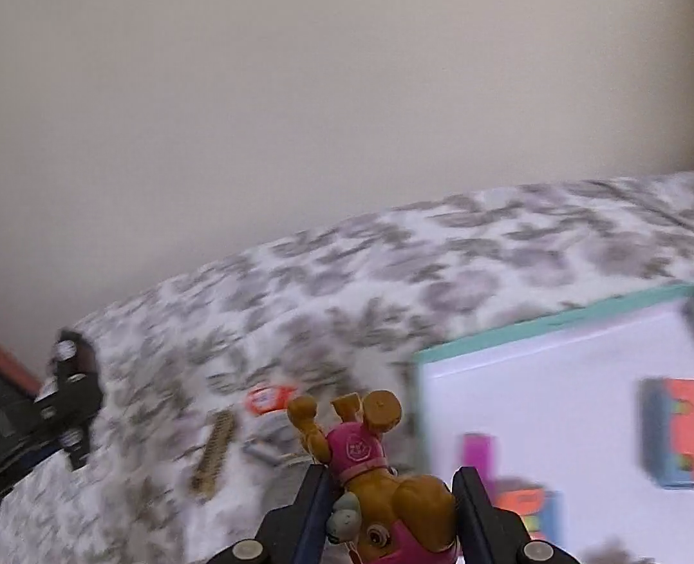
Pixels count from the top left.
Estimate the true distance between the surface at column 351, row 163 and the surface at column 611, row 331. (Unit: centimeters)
33.5 cm

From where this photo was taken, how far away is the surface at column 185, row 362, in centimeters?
44.6 cm

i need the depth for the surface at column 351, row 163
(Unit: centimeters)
46.1 cm

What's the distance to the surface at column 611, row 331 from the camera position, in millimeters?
246 mm

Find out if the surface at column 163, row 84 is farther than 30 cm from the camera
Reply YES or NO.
YES

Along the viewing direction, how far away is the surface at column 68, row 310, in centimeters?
75.8 cm

